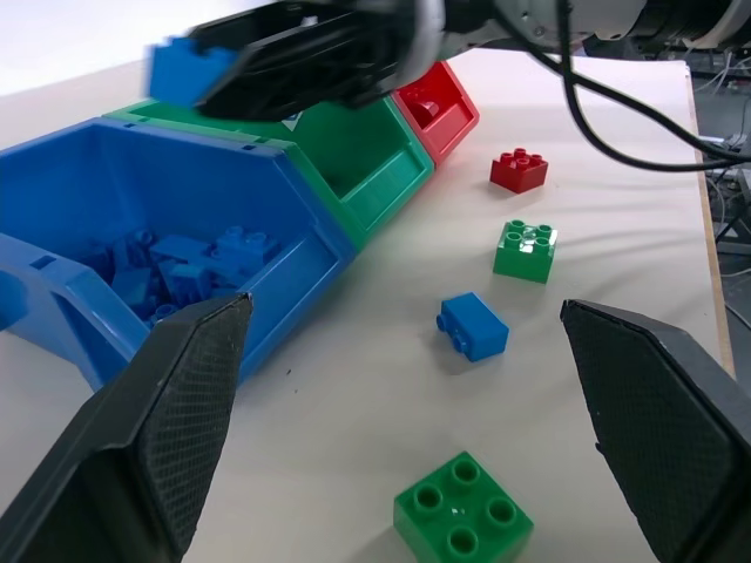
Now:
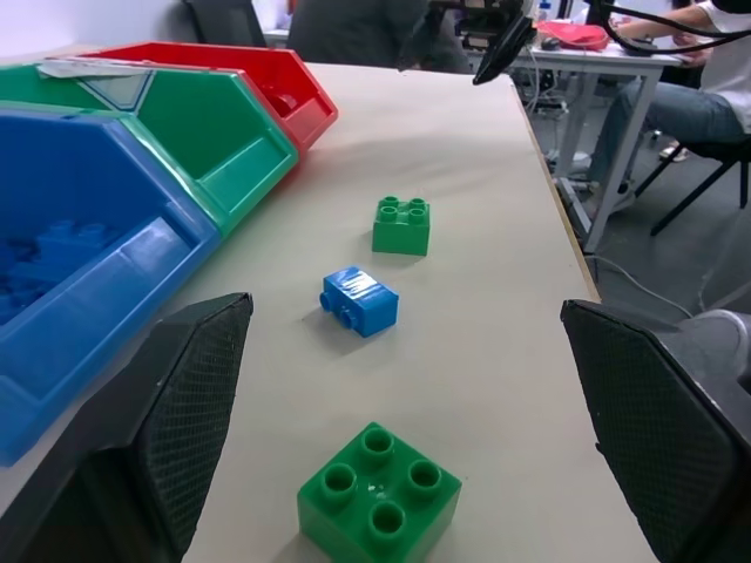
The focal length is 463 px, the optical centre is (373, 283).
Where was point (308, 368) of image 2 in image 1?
[418, 382]
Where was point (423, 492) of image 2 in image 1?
[497, 525]
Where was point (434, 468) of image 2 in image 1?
[511, 507]
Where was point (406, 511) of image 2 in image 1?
[479, 538]
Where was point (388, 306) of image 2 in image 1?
[497, 337]
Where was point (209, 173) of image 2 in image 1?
[353, 190]
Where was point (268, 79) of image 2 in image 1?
[415, 85]
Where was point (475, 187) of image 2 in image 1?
[614, 207]
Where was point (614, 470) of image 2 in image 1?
on the gripper
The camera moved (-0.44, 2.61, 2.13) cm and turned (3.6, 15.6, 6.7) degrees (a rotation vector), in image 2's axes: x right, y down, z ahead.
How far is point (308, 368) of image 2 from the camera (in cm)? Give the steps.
Match in image 1: (418, 382)
Lens distortion: small
With the camera's turn undone = (418, 382) rotated by (-3.6, -15.6, -6.7) degrees = (304, 415)
Shift in y = 415 - 368 = 47 px
Pixels from centre = 415 - 283 = 132 px
Depth = (focal length * move down - pixels from centre * move ahead) / shift = (463 * 2.61 - 132 * 2.13) / 47 = (1208.43 - 281.16) / 47 = 927.27 / 47 = 19.7 cm
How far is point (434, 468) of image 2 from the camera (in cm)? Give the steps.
Match in image 1: (511, 507)
Lens distortion: small
With the camera's turn undone = (511, 507) rotated by (-3.6, -15.6, -6.7) degrees = (410, 522)
Shift in y = 522 - 468 = 54 px
Pixels from centre = 522 - 283 = 239 px
Depth = (focal length * move down - pixels from centre * move ahead) / shift = (463 * 2.61 - 239 * 2.13) / 54 = (1208.43 - 509.07) / 54 = 699.36 / 54 = 13.0 cm
